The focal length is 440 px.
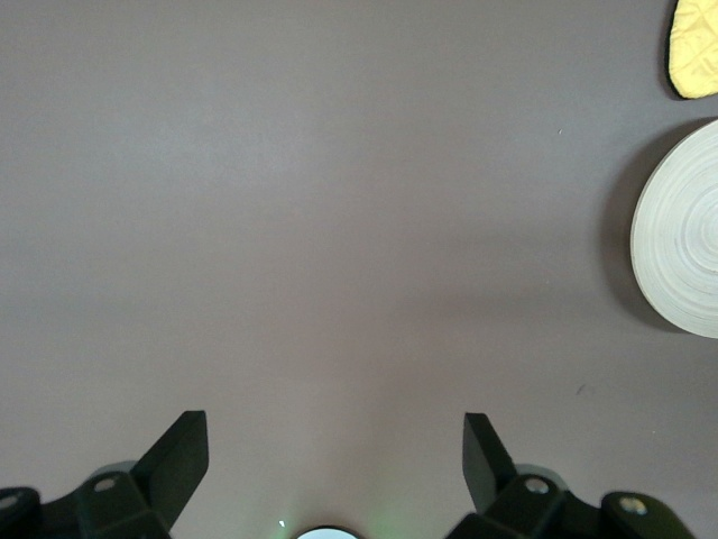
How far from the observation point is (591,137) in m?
0.58

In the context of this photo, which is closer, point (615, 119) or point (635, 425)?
point (615, 119)

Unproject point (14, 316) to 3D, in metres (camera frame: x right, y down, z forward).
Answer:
(-0.517, 0.062, 0.639)

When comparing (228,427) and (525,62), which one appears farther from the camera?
(228,427)

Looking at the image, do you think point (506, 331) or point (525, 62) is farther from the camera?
point (506, 331)

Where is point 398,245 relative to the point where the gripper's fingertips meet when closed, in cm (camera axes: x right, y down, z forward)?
(6.1, -10.3, 44.4)

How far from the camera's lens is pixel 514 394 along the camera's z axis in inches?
25.70

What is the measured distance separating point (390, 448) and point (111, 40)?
0.69m

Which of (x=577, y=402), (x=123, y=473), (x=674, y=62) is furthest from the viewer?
(x=577, y=402)

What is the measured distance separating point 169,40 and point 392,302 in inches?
17.98

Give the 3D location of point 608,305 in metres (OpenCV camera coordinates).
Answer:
(0.356, 0.046, 0.625)

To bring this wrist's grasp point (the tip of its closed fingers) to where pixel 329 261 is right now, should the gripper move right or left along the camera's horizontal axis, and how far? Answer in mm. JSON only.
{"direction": "left", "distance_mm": 37}

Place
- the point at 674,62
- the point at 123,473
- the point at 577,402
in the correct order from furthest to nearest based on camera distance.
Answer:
the point at 577,402 → the point at 674,62 → the point at 123,473

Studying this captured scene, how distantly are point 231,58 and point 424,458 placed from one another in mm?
638

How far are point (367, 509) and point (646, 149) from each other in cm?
67.2

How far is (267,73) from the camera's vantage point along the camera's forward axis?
0.57 m

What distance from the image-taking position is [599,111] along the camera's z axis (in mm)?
572

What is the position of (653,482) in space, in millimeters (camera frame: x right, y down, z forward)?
(458, 327, 679)

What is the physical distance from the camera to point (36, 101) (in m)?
0.58

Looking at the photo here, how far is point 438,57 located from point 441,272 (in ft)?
0.93

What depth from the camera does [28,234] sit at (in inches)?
24.19

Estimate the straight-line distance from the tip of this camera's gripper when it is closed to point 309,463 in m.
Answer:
0.57

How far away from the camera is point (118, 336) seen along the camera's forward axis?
0.64 m

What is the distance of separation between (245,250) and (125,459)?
39.6cm

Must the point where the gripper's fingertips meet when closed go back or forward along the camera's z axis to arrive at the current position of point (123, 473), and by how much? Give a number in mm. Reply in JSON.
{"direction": "back", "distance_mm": 52}

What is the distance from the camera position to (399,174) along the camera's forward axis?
589mm

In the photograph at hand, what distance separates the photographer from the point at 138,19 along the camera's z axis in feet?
1.83
